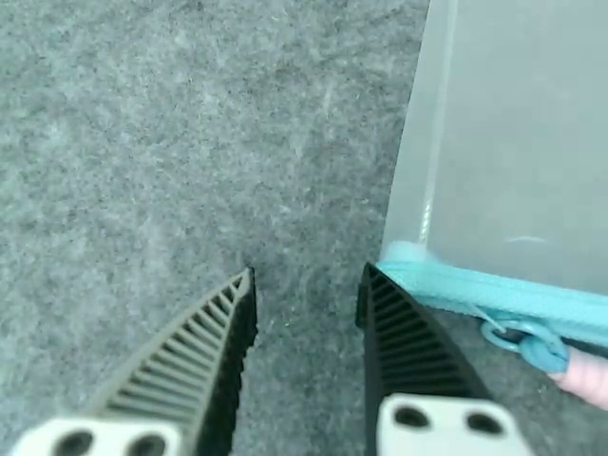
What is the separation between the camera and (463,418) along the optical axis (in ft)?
0.252

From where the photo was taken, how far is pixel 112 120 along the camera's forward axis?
0.180 meters

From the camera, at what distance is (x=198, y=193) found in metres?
0.172

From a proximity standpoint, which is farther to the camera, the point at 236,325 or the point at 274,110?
the point at 274,110

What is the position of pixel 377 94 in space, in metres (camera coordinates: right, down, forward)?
(0.032, -0.057, 0.181)

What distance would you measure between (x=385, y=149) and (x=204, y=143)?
2.93 inches

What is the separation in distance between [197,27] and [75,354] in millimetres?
144

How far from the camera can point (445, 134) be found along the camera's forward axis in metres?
0.173

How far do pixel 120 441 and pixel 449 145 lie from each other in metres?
0.151

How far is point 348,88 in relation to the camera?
0.182m

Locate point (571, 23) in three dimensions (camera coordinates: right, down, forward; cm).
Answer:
(11.5, -8.9, 18.3)

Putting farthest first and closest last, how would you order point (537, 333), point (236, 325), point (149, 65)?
point (149, 65) → point (537, 333) → point (236, 325)

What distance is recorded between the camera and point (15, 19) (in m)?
0.192

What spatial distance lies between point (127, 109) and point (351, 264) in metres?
0.114

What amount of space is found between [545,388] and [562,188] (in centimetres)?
7.5

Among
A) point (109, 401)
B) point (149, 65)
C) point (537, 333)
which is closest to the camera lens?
point (109, 401)

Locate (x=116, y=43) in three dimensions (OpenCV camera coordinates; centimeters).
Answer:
(-8.2, -8.2, 18.9)

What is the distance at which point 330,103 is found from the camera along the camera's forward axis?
18.0cm

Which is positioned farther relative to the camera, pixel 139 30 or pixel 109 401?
pixel 139 30

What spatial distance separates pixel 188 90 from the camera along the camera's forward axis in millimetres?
183

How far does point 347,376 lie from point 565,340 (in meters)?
0.078

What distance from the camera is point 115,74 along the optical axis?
0.185 meters

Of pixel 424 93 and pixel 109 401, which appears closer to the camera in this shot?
pixel 109 401
